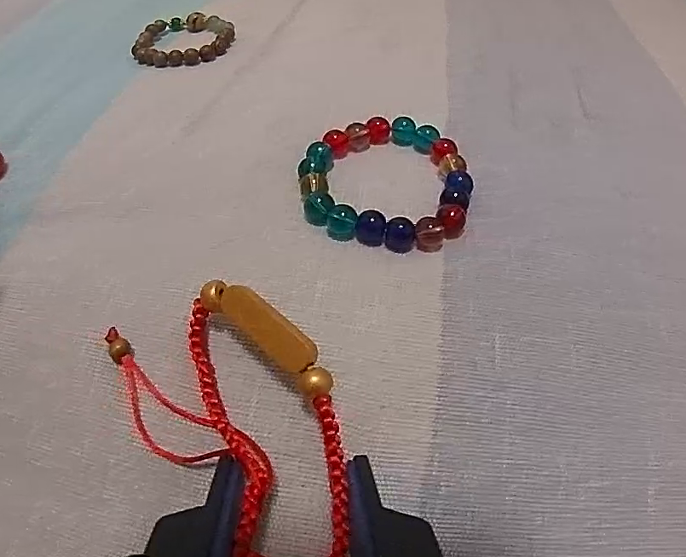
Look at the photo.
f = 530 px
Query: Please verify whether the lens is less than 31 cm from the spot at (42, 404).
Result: Yes
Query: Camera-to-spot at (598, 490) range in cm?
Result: 11.7
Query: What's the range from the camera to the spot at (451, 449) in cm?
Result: 12.4
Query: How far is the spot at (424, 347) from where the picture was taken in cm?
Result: 14.2
